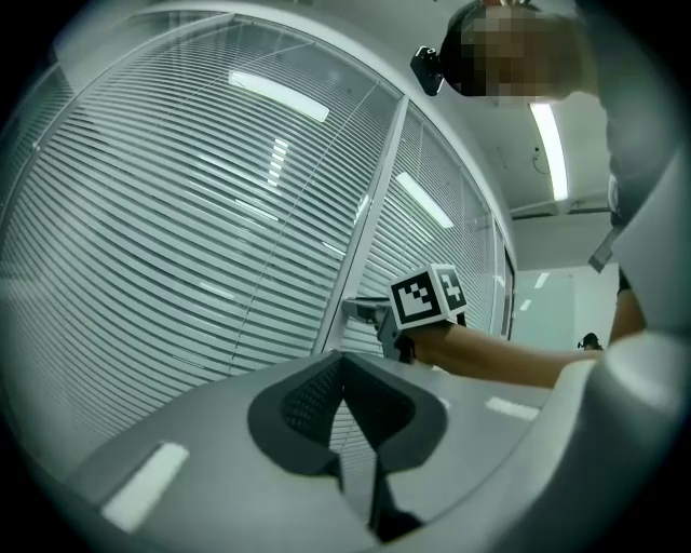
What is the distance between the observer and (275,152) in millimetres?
300

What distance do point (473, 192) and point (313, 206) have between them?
45.02 inches

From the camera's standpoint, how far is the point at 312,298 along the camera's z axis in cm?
33.4

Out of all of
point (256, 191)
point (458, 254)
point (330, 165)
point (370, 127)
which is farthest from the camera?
point (458, 254)

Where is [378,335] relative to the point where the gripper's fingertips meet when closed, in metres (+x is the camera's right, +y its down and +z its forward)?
(0.036, 0.029, 0.103)

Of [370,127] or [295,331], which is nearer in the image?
[295,331]

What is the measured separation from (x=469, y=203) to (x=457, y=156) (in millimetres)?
320

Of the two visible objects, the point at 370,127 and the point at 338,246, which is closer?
the point at 338,246

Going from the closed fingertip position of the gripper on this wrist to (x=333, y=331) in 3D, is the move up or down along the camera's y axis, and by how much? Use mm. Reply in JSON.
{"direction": "down", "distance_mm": 61}

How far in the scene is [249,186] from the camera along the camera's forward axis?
27.7 centimetres

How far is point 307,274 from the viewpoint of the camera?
0.331m

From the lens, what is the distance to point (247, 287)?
271 millimetres

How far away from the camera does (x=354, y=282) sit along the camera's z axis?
352mm

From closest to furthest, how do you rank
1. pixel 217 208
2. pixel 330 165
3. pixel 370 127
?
1. pixel 217 208
2. pixel 330 165
3. pixel 370 127

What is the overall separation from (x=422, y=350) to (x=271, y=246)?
30.6 cm

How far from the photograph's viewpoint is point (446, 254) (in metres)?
0.590

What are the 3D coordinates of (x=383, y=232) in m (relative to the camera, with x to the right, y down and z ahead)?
(0.103, -0.117, 0.433)

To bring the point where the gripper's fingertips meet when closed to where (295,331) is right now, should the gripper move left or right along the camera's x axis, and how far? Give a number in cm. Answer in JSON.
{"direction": "left", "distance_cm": 11.1}

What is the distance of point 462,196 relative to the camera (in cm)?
75.3

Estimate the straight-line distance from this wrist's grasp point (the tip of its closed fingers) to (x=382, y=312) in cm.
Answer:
12.2

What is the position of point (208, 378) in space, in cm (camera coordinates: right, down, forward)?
(-25.0, 18.9, 21.4)

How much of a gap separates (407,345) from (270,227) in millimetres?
314

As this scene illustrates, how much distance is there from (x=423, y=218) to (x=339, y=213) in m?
0.337

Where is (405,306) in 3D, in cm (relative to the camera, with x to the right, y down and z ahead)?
(7.0, 3.7, 18.6)

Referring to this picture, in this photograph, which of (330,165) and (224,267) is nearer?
(224,267)

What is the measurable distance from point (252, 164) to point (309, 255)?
23.3cm

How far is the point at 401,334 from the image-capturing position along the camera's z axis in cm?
19.0
